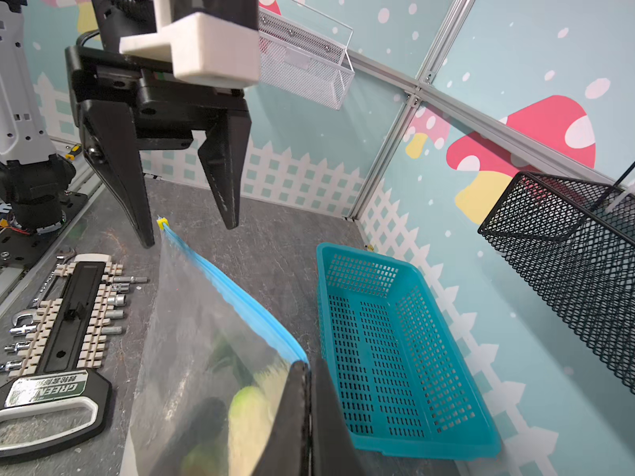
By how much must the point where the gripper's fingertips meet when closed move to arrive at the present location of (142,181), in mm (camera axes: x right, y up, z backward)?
(-111, 82, -75)

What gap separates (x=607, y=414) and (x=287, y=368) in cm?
46.6

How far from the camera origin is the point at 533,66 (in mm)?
493

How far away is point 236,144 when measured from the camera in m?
0.194

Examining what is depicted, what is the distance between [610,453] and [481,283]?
9.63 inches

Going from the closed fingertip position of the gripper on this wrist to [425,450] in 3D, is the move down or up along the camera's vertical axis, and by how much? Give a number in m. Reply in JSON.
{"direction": "down", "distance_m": 0.207}

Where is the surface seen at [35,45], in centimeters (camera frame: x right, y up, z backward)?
(-63.6, 40.6, -56.3)

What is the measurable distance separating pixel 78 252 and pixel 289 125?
562 mm

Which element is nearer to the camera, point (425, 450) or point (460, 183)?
point (425, 450)

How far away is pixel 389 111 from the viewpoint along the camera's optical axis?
30.91 inches

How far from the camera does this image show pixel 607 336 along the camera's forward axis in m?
0.234

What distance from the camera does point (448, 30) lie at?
667 mm

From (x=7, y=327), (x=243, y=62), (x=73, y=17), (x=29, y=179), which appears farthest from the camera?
(x=73, y=17)

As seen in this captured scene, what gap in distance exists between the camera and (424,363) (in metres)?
0.547

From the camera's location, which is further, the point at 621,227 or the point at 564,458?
the point at 564,458

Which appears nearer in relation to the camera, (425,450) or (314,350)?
(425,450)

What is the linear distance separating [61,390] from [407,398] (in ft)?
1.748

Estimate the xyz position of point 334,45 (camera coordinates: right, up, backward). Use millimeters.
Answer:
(40, 435, -628)

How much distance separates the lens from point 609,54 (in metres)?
0.396

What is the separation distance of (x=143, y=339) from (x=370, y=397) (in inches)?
15.52

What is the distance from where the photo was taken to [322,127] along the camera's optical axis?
2.554 ft

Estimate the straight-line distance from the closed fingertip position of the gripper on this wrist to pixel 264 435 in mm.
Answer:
62

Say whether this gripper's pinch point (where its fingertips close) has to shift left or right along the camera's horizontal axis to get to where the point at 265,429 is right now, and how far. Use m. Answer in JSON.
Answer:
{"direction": "left", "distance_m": 0.022}

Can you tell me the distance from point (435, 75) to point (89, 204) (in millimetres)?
903

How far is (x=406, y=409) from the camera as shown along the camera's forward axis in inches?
19.58

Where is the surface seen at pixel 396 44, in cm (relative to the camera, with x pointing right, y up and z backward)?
(20.6, 47.5, -68.5)

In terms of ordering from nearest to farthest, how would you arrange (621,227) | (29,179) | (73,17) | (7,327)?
1. (621,227)
2. (7,327)
3. (29,179)
4. (73,17)
